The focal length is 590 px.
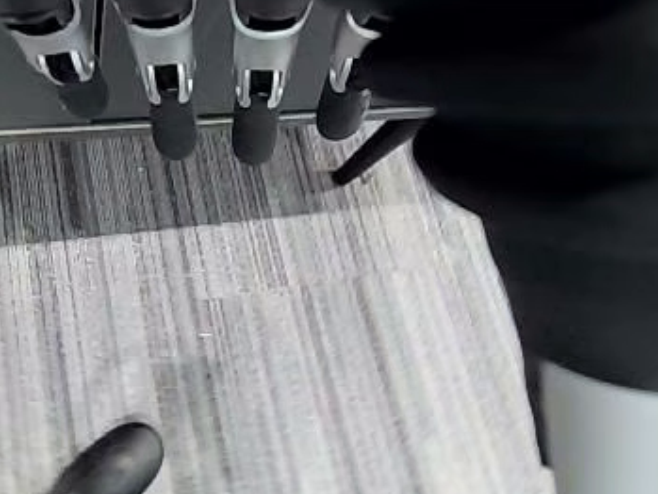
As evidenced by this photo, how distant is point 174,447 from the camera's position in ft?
1.85

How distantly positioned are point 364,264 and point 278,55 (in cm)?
58.8

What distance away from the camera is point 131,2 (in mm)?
102

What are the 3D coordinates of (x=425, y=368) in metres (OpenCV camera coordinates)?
(0.104, 0.137, 0.694)

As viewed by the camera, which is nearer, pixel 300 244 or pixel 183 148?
pixel 183 148

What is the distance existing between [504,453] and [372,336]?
187 mm

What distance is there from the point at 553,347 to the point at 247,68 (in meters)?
0.10

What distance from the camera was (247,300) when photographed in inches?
25.33

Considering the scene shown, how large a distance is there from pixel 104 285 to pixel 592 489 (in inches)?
22.36

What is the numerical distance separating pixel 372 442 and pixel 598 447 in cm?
58.6

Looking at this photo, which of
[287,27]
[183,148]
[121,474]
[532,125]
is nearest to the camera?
[532,125]

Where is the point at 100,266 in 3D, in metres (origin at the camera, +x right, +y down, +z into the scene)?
(-0.240, 0.022, 0.593)

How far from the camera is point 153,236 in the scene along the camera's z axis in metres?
0.63

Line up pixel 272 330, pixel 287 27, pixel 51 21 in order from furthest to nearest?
pixel 272 330, pixel 287 27, pixel 51 21

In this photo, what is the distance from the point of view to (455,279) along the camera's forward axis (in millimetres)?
754

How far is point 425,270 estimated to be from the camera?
0.74 m

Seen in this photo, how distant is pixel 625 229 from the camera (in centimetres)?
6.7

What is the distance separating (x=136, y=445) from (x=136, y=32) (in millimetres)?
495

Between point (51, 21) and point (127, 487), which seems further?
point (127, 487)

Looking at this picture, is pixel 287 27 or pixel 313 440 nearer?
pixel 287 27

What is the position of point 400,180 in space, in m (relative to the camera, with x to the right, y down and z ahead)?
(0.089, -0.086, 0.781)

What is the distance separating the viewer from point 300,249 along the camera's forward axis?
690 millimetres

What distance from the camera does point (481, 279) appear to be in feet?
2.52
